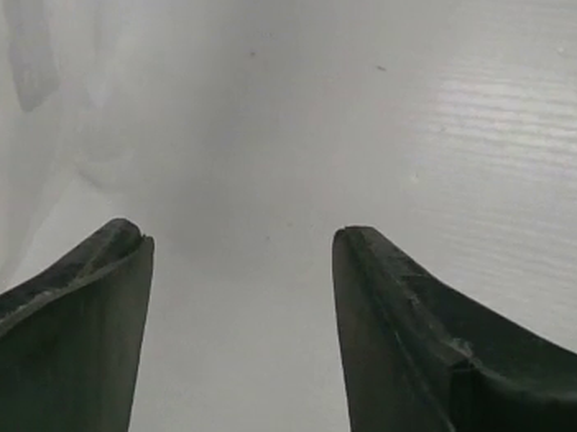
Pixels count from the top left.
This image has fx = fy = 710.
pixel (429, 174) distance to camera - 366 mm.
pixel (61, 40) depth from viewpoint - 549 mm.
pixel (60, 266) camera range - 113 mm.
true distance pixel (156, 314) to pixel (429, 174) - 212 mm.
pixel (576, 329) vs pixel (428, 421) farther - Pixel (576, 329).
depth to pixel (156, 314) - 476 mm.
